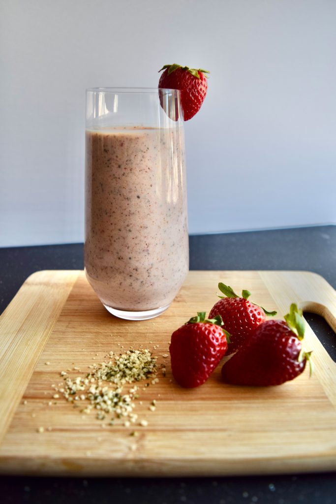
Judging from the image, how far is the strawberry on glass rim at [186, 86] from the red strawberry at [270, 353], in cm? No need to be exact. Write numbers in words.
=> seventeen centimetres
The strawberry on glass rim at [186, 86] — depth, in cm? No need to be exact. Write numbers in words.
=> forty-six centimetres
camera to the red strawberry at [270, 353] distance pls
Measure in cm. No need to be exact. Write numbers in words.
=> forty-one centimetres
What is the depth value of the glass rim at [131, 90], in cm? No need to be exact. Write numbers in words.
=> forty-six centimetres
Where along the depth axis is the clear glass tumbler, counting from the camera, in cm? No need to be exact. Write numbers in words.
=> forty-six centimetres
distance from camera to the green strawberry calyx at [298, 331], in cm? No need to be exact. Write numbers in words.
=> forty-one centimetres
What's the camera depth reading for point [79, 392], in cm? No need to be exact. Write numbers in words.
=> forty-two centimetres
